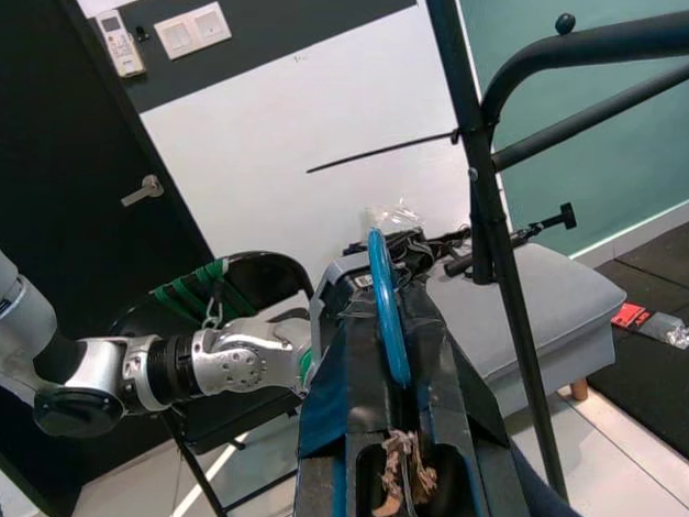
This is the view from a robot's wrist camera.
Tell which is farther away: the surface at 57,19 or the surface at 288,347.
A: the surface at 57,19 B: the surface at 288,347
A: the surface at 57,19

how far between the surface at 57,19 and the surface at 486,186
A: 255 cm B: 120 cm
B: 120 cm

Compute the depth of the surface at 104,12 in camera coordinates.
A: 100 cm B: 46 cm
A: 100 cm

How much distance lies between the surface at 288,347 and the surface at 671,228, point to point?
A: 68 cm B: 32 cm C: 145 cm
C: 145 cm

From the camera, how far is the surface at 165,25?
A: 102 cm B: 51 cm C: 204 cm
A: 102 cm

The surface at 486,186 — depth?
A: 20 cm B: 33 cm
B: 33 cm

